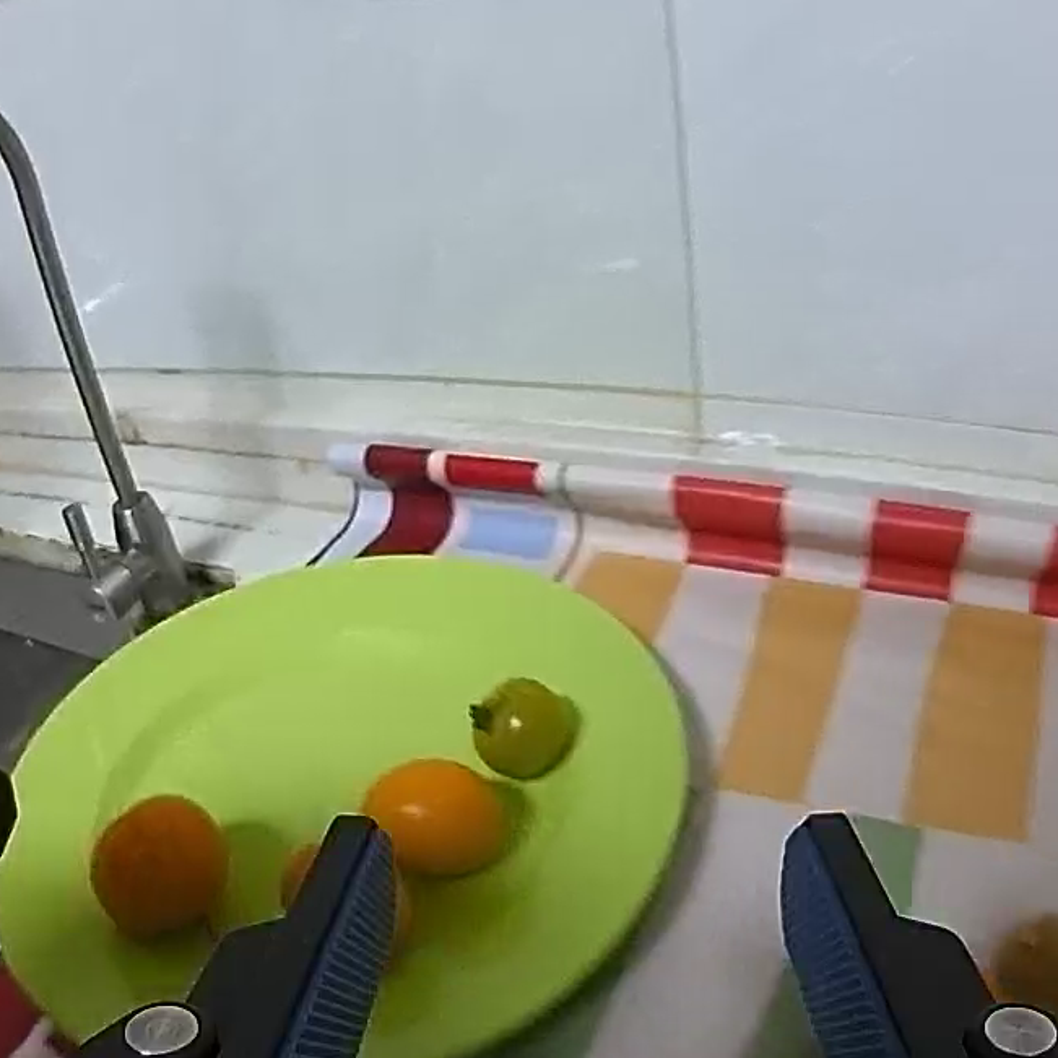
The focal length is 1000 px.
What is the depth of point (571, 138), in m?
0.333
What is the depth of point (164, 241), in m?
0.427
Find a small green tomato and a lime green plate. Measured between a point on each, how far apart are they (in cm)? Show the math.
Small green tomato: pixel (525, 724), depth ≈ 28.8 cm
Lime green plate: pixel (605, 754), depth ≈ 29.2 cm
Difference in the image plane ≈ 2.5 cm
Depth difference = 29.2 - 28.8 = 0.4 cm
Total distance = sqrt(difference in the image plane^2 + depth difference^2) = sqrt(2.5^2 + 0.4^2) = 2.5 cm
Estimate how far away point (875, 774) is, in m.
0.291
